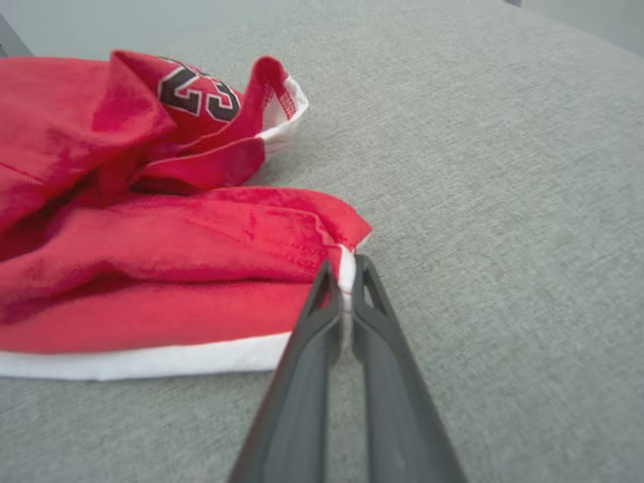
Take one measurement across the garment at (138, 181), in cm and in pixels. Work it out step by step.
Physical size ≈ 12.0 cm
Endpoints: (138, 54), (138, 376)
Size in the image = 376 - 54 = 322 px
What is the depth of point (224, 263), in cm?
11.4
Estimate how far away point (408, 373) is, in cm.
6.4
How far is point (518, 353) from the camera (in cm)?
10.5
